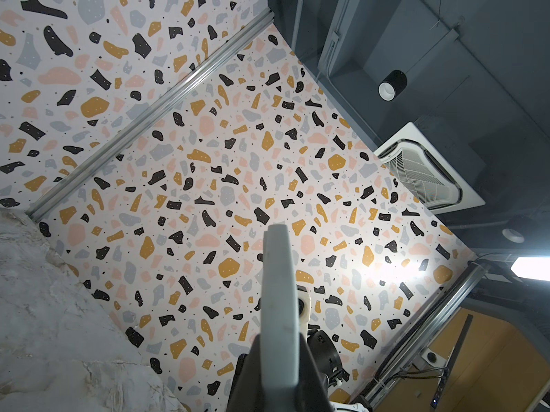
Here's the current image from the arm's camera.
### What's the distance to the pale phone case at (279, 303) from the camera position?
Approximately 7.0cm

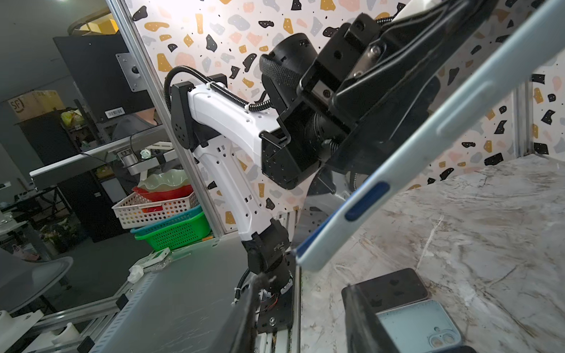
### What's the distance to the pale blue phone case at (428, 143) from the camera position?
Approximately 7.4cm

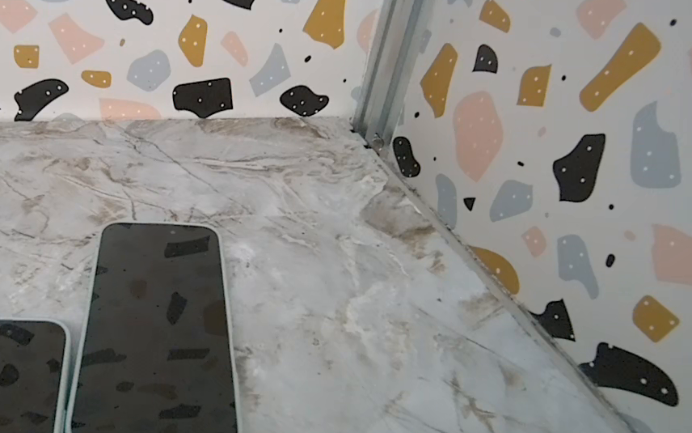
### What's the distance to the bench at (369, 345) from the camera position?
Approximately 29.9cm

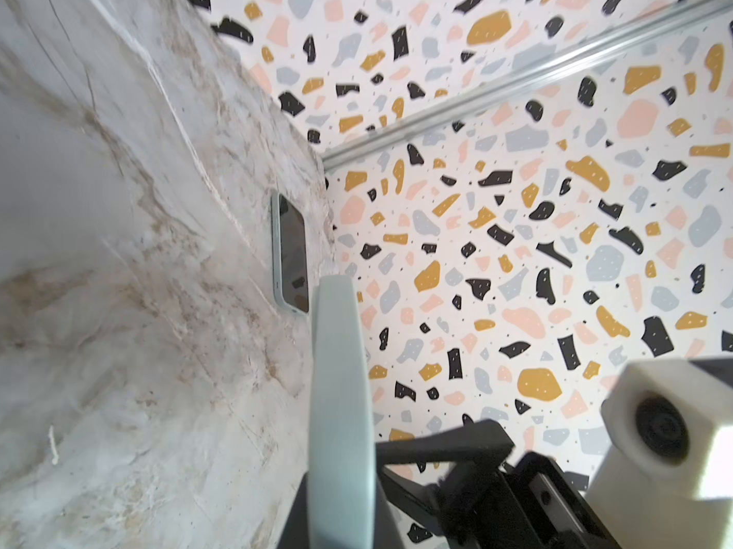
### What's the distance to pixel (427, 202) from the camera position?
Approximately 71.0cm

